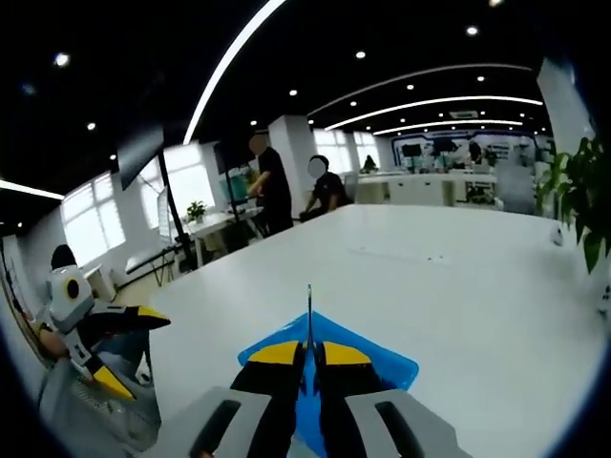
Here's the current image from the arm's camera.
[request] Okay, how far behind point (174, 366) does point (157, 349) sit? Answer in a sentence.
[reply] Depth difference is 4 cm.
[request] is the camera less than 100 cm away from point (137, 288)
[reply] no
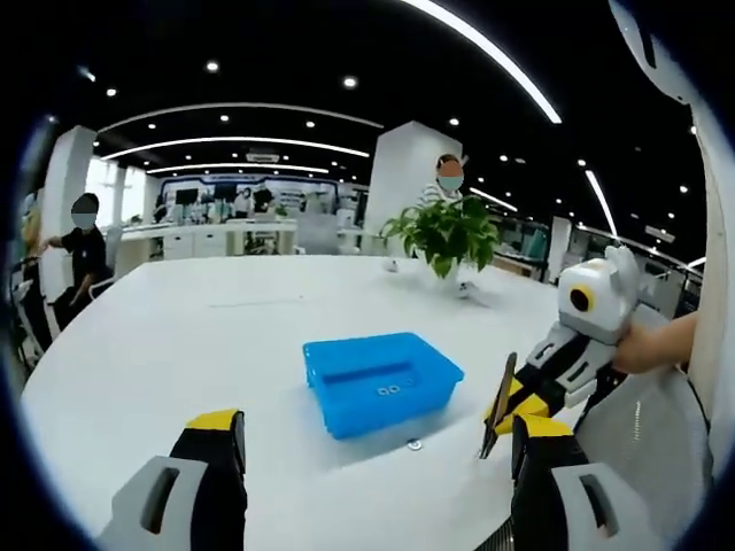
[request] Okay, how far behind point (226, 389) does the container @ (379, 379) sit? Answer in a sentence.
[reply] Depth difference is 8 cm.
[request] is the camera less than 50 cm away from point (350, 378)
[reply] yes
